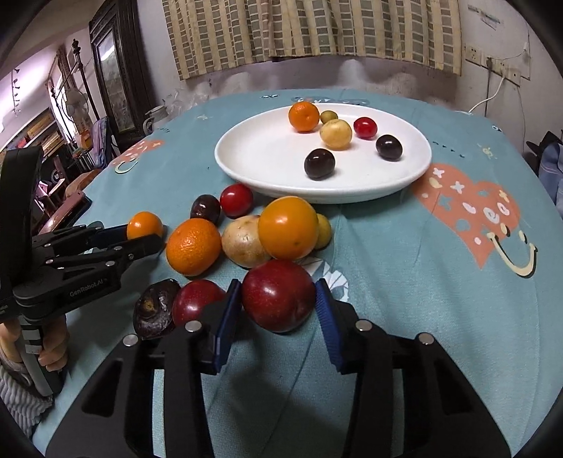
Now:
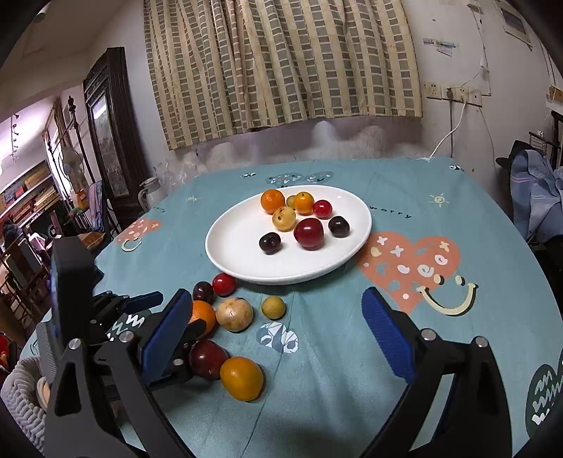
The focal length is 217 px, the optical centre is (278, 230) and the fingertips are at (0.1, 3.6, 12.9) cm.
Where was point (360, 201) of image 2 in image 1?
[411, 126]
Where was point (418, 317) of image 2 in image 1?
[493, 270]
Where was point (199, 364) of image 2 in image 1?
[188, 319]
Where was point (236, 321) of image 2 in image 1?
[254, 249]
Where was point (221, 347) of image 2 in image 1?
[223, 291]
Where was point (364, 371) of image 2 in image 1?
[442, 333]
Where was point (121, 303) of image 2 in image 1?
[90, 233]
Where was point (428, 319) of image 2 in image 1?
[503, 274]
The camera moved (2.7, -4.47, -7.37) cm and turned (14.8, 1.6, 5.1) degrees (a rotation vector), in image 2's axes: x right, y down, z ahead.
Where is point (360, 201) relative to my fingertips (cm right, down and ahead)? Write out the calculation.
In image 1: (411, 126)
Lens distortion: too large to triangulate
Depth: about 33.1 cm
Right of the camera: about 13.1 cm
Down from the camera: about -4.6 cm
Offset = (right, down, depth) - fingertips = (13.1, -4.6, 33.1) - (0.1, 3.6, 12.9) = (13.0, -8.2, 20.2) cm
If I closed now, would that point be between the fingertips? no
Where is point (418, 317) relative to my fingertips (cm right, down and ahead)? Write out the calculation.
In image 1: (493, 270)
Lens distortion: too large to triangulate
Depth: about 17.2 cm
Right of the camera: about 14.1 cm
Down from the camera: about 8.8 cm
Offset = (right, down, depth) - fingertips = (14.1, 8.8, 17.2) - (0.1, 3.6, 12.9) = (14.0, 5.2, 4.3) cm
If I closed now, would that point be between the fingertips? no
